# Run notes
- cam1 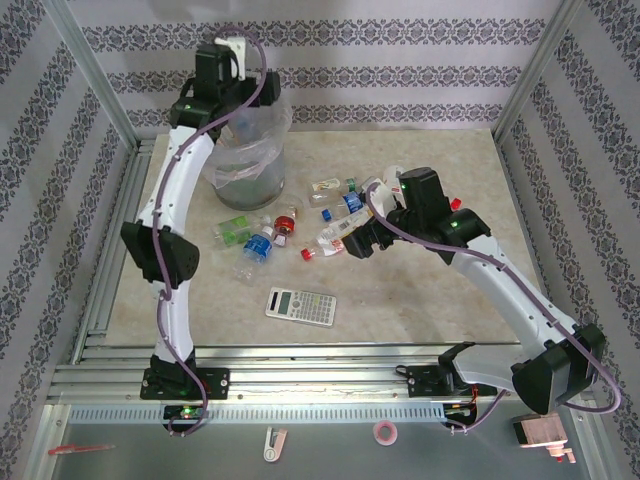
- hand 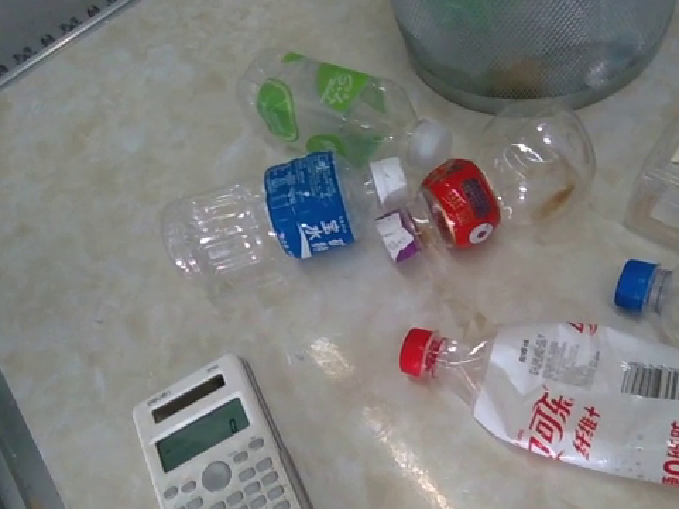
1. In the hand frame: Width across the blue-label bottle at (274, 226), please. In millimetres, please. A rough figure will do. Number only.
61
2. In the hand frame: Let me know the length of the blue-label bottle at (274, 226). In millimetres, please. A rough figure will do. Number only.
158
